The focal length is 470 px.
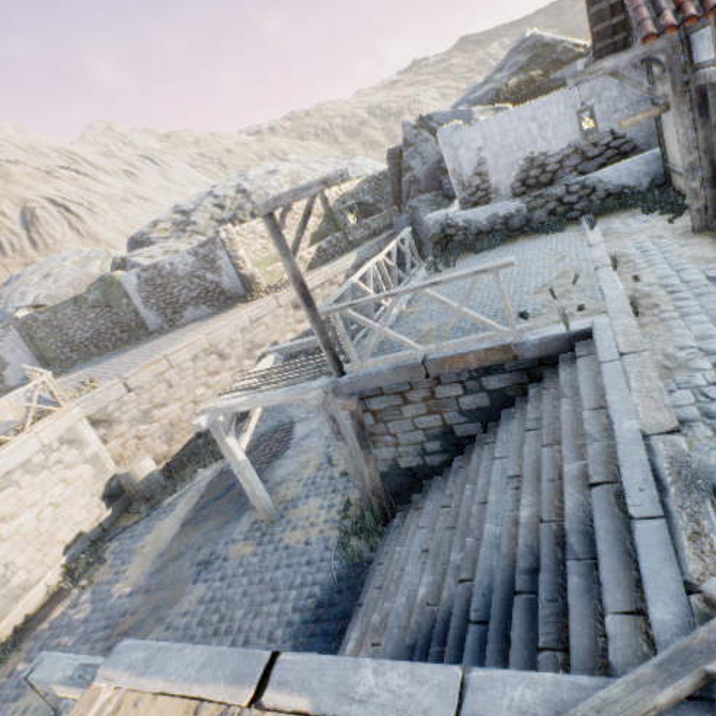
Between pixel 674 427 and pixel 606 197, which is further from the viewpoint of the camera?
pixel 606 197

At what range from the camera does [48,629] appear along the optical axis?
10.7m

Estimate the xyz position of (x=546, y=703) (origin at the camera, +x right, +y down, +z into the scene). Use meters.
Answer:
(0.98, 1.78, 2.42)

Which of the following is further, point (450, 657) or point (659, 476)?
point (450, 657)

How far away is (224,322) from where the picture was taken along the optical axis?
16.8 m

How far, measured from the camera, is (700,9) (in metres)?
4.42

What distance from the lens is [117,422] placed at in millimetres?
14783

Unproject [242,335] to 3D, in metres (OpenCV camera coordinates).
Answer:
(-4.18, -0.86, 17.25)

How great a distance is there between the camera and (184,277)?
838 inches

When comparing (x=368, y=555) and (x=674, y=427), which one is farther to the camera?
(x=368, y=555)

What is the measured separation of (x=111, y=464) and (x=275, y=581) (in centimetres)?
820

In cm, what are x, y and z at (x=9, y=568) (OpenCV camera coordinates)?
(-805, 485, 1150)

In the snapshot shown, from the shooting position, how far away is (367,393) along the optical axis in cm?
772

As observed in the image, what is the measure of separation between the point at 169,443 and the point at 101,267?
52.7ft

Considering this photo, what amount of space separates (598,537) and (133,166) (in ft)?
307

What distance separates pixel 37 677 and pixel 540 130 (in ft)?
42.7

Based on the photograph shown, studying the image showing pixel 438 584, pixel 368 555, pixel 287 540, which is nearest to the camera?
pixel 438 584

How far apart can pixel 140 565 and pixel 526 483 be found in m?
10.1

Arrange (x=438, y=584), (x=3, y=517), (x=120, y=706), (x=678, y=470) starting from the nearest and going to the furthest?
(x=678, y=470) < (x=120, y=706) < (x=438, y=584) < (x=3, y=517)

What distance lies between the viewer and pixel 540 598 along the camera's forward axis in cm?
350

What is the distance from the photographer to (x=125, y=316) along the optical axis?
22.8 metres

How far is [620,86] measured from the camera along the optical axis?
9761mm

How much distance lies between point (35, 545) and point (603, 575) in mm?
13533
